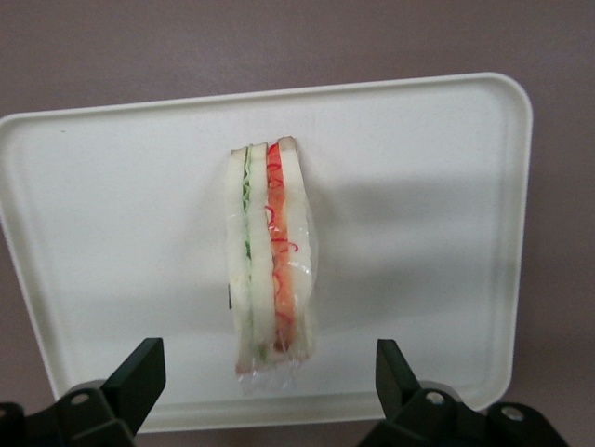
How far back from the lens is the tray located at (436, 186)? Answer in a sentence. That's 0.265 m.
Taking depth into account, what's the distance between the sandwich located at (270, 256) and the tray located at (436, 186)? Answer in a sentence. It comes to 0.140 m.
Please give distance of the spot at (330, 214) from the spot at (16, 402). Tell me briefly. About 0.320 m apart.
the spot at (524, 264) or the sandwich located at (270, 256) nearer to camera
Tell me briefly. The sandwich located at (270, 256).
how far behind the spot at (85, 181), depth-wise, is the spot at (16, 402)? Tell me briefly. 0.050 m farther.
